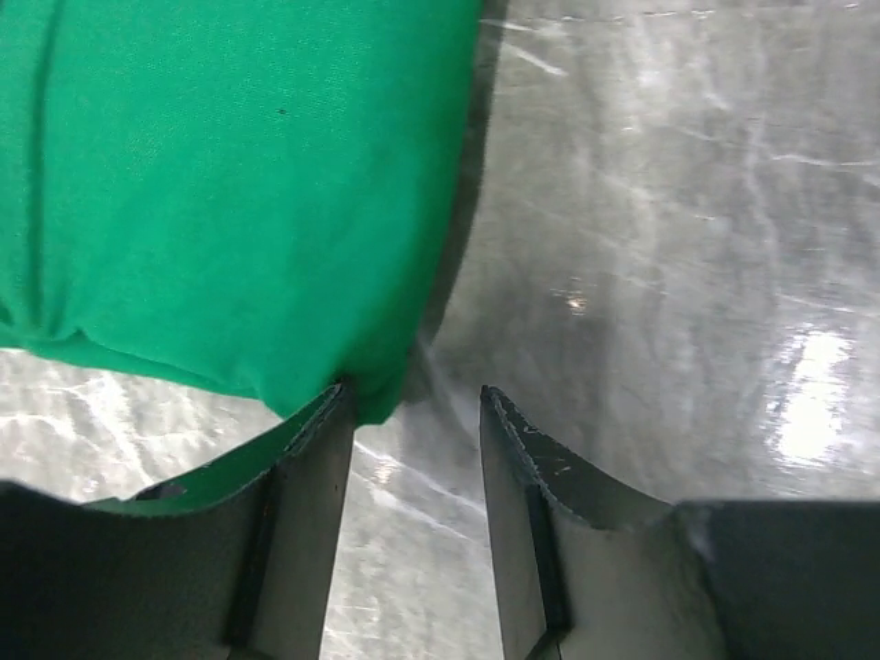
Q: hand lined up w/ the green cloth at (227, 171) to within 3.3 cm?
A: No.
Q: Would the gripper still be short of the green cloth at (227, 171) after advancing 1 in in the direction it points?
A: Yes.
